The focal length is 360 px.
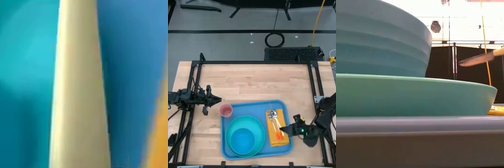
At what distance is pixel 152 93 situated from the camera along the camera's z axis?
23.6 cm

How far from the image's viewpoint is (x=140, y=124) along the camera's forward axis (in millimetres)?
238

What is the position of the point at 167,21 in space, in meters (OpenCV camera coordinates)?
(0.050, -0.037, 0.237)

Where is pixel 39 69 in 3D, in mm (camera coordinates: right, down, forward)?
(-42, -12, 337)

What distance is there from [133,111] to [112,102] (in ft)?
0.071

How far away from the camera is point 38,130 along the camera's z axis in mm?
317

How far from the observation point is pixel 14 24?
378mm

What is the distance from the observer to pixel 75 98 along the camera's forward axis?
0.341 ft

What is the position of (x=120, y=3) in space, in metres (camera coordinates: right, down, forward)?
(0.025, -0.057, 0.275)

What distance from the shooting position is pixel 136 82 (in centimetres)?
24.9

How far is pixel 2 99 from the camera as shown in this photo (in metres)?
0.294

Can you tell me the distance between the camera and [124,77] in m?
0.258

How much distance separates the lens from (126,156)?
0.798 ft
